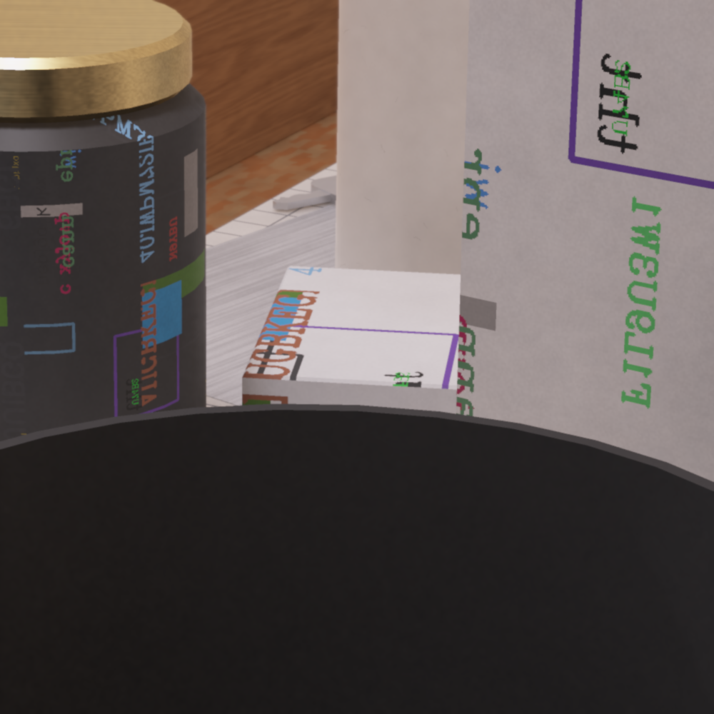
the spot at (329, 582) camera range = 50 centimeters.
nearer the camera, the spot at (605, 425) or the spot at (500, 692) = The spot at (500, 692).
nearer item, the spot at (153, 80) vs the spot at (129, 473) = The spot at (129, 473).
the spot at (143, 583) range from camera = 49 centimeters.
Euclidean the spot at (605, 425)–the spot at (129, 473) = 14 centimeters.
viewer distance to the spot at (9, 128) = 61 centimeters.
